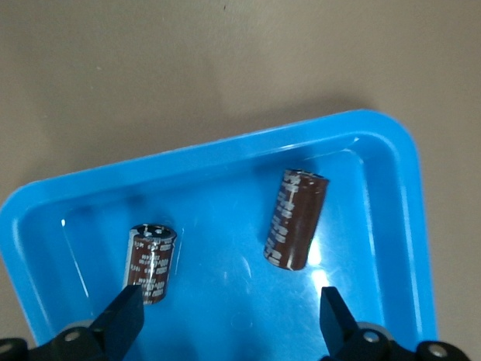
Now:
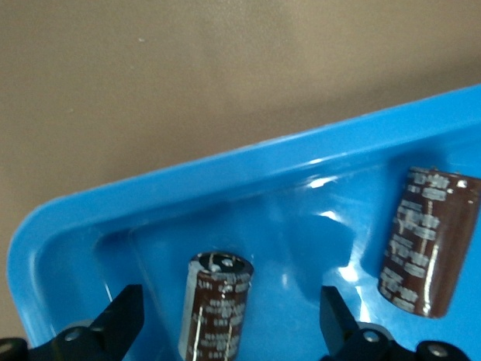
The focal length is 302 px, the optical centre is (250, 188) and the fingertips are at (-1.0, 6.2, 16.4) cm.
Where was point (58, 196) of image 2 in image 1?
[34, 180]
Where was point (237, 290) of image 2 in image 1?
[161, 249]
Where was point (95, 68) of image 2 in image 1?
[64, 86]
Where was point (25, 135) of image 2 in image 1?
[9, 133]
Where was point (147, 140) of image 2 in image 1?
[102, 141]
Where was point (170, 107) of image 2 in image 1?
[120, 118]
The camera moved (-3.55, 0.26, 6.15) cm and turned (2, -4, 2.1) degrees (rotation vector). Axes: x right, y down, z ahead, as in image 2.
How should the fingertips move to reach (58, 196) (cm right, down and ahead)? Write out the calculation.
In image 1: (34, 180)
Lens distortion: small
With the camera's turn undone = (34, 180) rotated by (-2, 4, -2.1) degrees = (64, 198)
Disparity in x = 64 − 58 = 6 px, too small to triangulate
Estimated depth ≈ 15.5 cm
Right of the camera = (x − centre x) × depth ÷ focal length = (58 − 250) × 15.5 ÷ 302 = -9.9 cm
Down from the camera = (y − centre y) × depth ÷ focal length = (196 − 188) × 15.5 ÷ 302 = 0.4 cm
Offset = (right, down, depth) − fingertips = (-9.9, 0.4, 15.5) − (-1.0, 6.2, 16.4) = (-8.9, -5.8, -0.9) cm
Is that point where the fingertips would close? no
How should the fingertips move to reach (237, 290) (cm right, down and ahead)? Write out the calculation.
In image 1: (161, 249)
Lens distortion: small
With the camera's turn undone = (161, 249) rotated by (-2, 4, -2.1) degrees = (185, 262)
Disparity in x = 185 − 237 = -52 px
Pixels from centre = 185 − 250 = -65 px
Depth = (focal length × move right − pixels from centre × move ahead) ÷ disparity = (302 × (-3.55) − (-65) × 6.15) ÷ (-52) = (-1072.1 − (-399.75)) ÷ (-52) = -672.35 ÷ (-52) = 12.9 cm
Right of the camera = (x − centre x) × depth ÷ focal length = (237 − 250) × 12.9 ÷ 302 = -0.6 cm
Down from the camera = (y − centre y) × depth ÷ focal length = (290 − 188) × 12.9 ÷ 302 = 4.4 cm
Offset = (right, down, depth) − fingertips = (-0.6, 4.4, 12.9) − (-1.0, 6.2, 16.4) = (0.4, -1.8, -3.5) cm
Is that point where the fingertips would close? no
